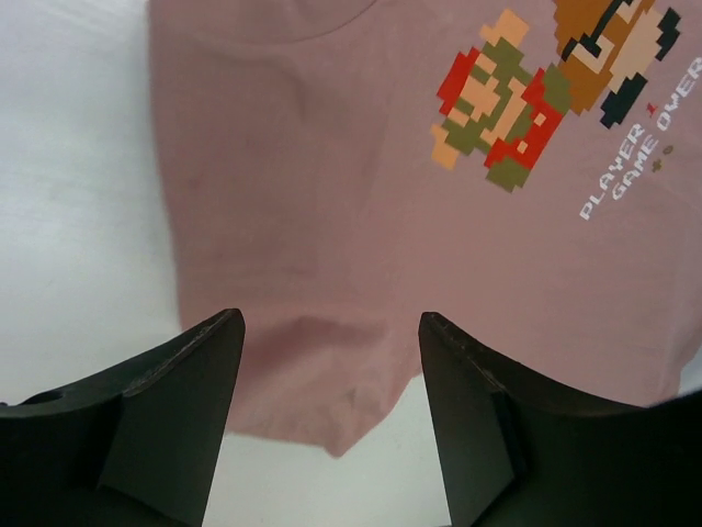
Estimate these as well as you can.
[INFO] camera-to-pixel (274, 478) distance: 34.2 cm.
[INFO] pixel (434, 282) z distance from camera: 31.3 cm.
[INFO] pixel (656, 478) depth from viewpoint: 4.2 cm.
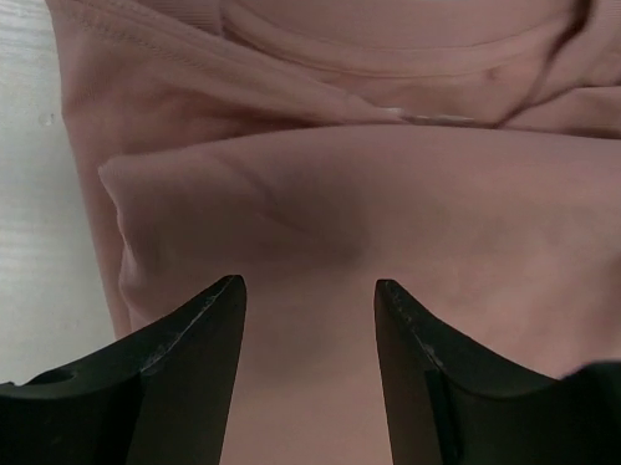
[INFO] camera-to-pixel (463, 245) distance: 18.8 cm.
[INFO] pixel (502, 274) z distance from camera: 20.8 cm.
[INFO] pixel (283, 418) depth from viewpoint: 20.4 cm.
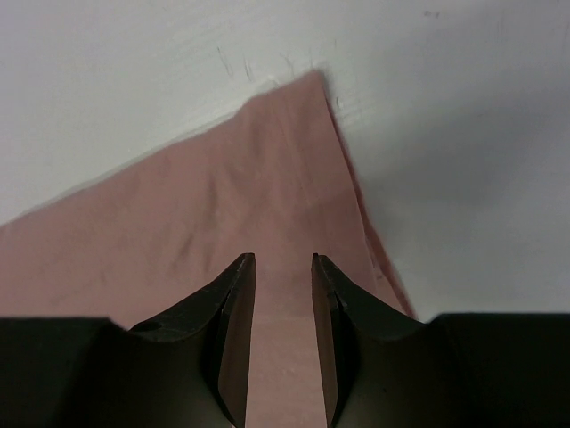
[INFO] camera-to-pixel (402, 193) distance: 17.8 cm.
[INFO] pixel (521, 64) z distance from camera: 15.0 cm.
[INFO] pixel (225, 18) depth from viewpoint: 17.4 cm.
